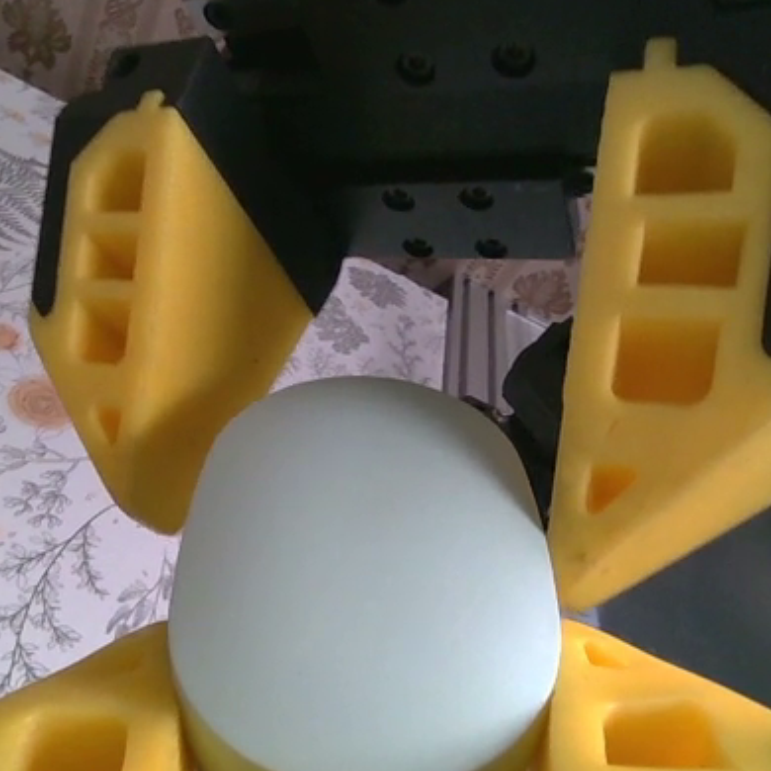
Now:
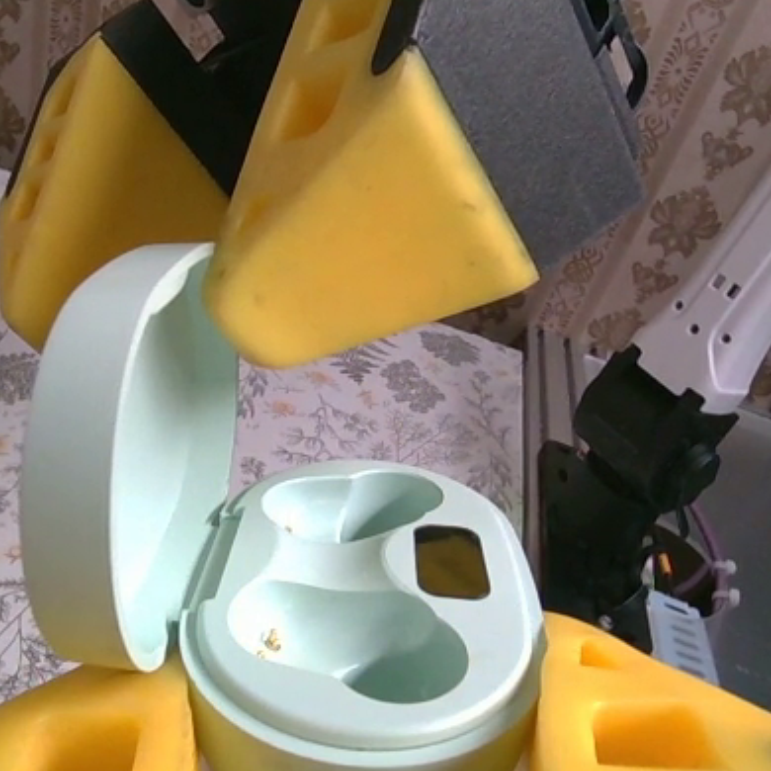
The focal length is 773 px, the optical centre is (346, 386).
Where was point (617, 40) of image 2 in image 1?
moved
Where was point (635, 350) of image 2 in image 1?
[569, 324]
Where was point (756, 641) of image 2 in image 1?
[638, 611]
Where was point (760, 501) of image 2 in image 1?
hidden
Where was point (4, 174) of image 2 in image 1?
out of view
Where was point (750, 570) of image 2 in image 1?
hidden
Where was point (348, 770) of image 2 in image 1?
moved
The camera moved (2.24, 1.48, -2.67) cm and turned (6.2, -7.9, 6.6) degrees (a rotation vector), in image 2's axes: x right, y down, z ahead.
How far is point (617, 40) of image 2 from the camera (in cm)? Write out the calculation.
Match in image 1: it moved, so can't triangulate
Depth by eye ~ 14.0 cm
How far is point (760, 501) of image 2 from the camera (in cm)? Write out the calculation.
Match in image 1: hidden, so can't triangulate
Depth by eye ~ 67.3 cm
